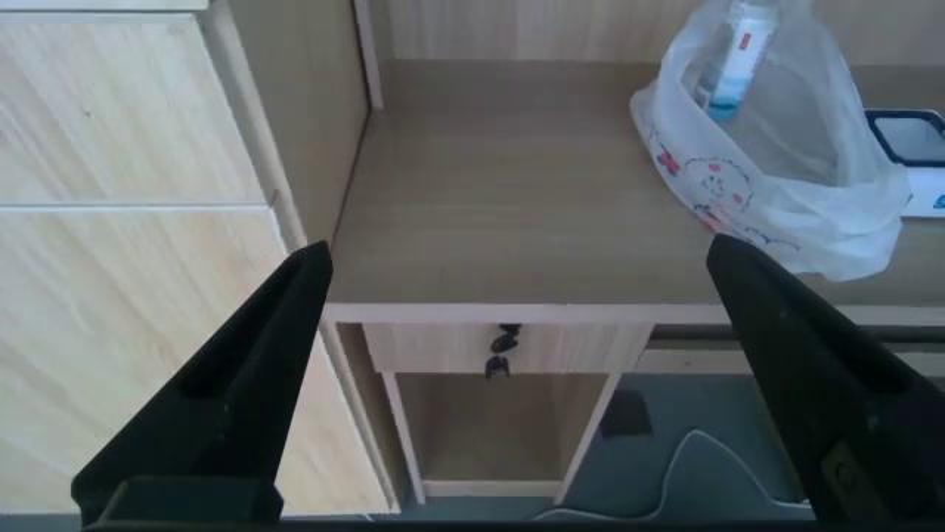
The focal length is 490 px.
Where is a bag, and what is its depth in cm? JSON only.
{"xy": [768, 148], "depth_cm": 57.6}
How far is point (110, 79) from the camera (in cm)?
28.3
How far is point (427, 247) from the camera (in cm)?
47.8
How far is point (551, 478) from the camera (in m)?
0.892
